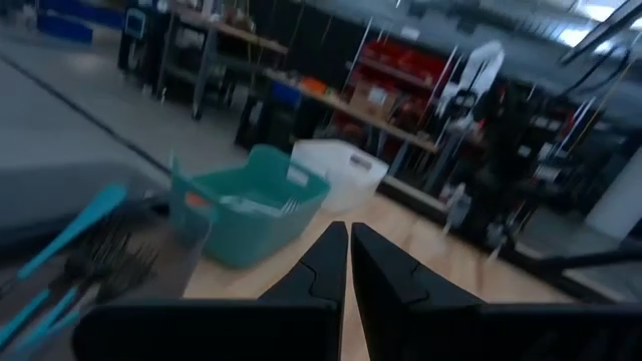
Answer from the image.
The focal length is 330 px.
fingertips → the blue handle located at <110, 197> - 0.282 m.
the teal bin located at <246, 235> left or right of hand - Left.
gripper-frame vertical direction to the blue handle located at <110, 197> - Down.
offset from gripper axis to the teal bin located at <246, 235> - Left: 0.089 m, down: 0.106 m.
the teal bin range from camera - 0.329 m.
